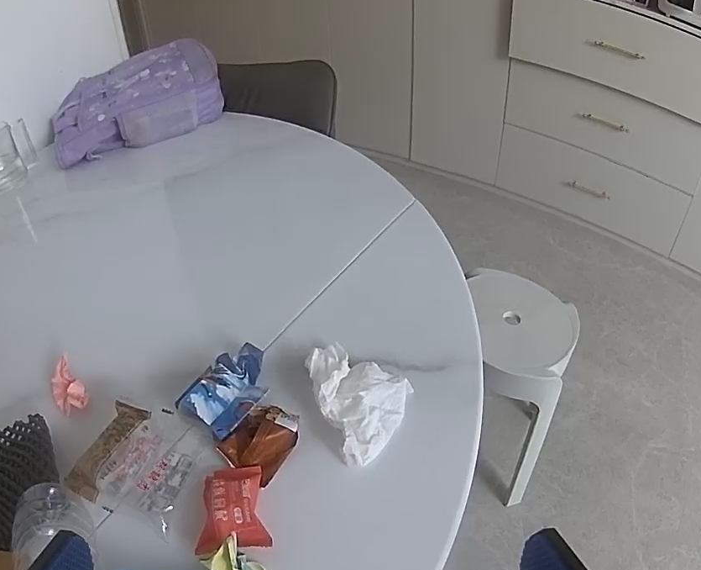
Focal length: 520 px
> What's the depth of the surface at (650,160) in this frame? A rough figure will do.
Approximately 166 centimetres
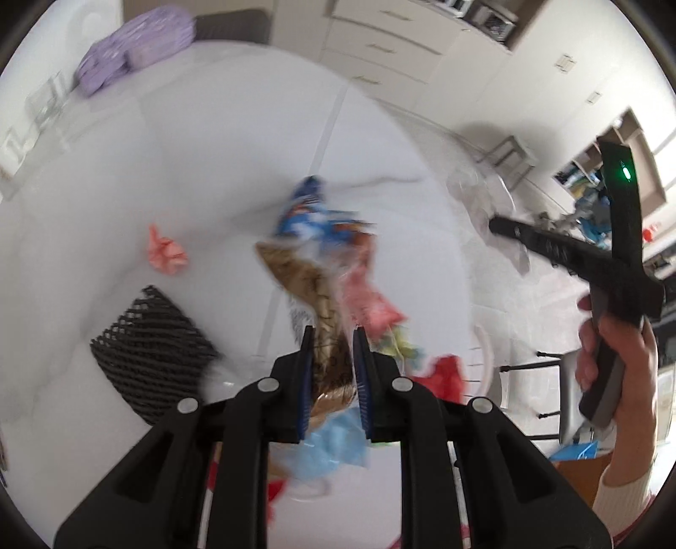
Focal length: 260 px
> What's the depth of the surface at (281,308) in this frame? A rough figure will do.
Approximately 25 centimetres
